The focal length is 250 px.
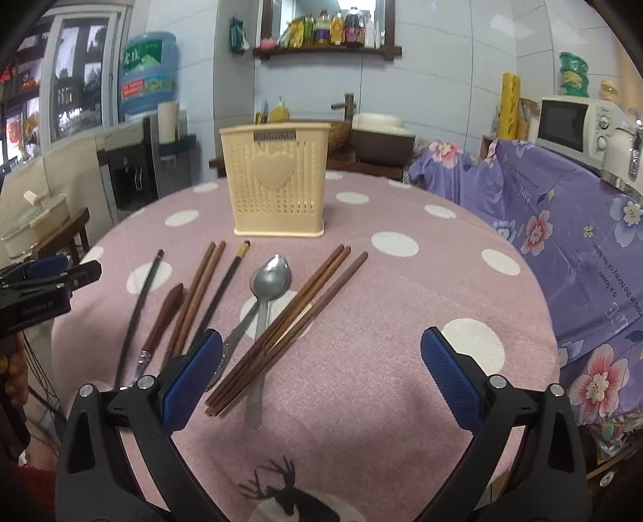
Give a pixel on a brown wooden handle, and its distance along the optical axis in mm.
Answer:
(162, 317), 199 mm

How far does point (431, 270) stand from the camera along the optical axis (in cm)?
28.8

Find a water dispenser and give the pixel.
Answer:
(133, 160)

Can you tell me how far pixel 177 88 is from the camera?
0.801 metres

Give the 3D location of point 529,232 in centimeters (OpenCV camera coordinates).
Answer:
(68.4, -9.1, 59.4)

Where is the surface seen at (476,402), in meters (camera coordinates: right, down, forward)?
(0.049, 0.045, 0.057)

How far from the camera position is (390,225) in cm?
39.7

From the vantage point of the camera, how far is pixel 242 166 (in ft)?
0.966

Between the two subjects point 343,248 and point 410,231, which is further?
point 410,231

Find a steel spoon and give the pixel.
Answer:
(267, 285)

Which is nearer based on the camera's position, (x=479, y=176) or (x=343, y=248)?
(x=343, y=248)

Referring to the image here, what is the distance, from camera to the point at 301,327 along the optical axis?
0.202 metres

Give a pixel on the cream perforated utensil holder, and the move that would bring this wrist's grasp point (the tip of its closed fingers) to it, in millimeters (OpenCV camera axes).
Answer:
[277,188], offset (-58, -131, 184)

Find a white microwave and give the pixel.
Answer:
[574,124]

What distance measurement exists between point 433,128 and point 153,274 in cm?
134.8

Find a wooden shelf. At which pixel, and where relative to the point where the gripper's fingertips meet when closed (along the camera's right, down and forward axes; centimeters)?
[325,50], offset (2.2, -109.0, 78.0)

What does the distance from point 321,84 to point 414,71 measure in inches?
19.54

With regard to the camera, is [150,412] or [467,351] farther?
[467,351]

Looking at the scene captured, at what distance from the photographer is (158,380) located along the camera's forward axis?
62mm

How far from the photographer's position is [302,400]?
0.151 m

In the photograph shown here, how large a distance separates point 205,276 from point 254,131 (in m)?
0.185

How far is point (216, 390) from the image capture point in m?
0.140

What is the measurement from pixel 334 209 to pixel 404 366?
0.324 m
